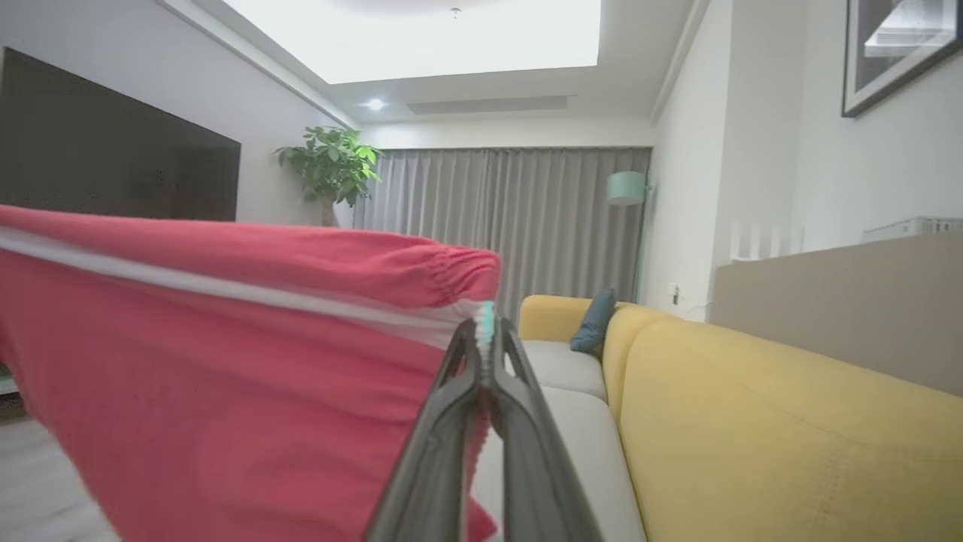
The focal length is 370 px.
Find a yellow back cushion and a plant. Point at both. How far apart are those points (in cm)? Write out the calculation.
Yellow back cushion: at (791, 446), depth ~ 35.1 cm
Plant: at (332, 162), depth ~ 311.2 cm
Difference in the image plane ~ 203.1 cm
Depth difference = 311.2 - 35.1 = 276.1 cm
Straight-line distance = sqrt(difference in the image plane**2 + depth difference**2) = sqrt(203.1**2 + 276.1**2) = 342.8 cm
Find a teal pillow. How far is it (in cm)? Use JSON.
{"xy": [590, 336], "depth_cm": 223.7}
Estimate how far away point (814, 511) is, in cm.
30.6
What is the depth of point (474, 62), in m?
2.842
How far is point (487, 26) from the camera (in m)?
2.446
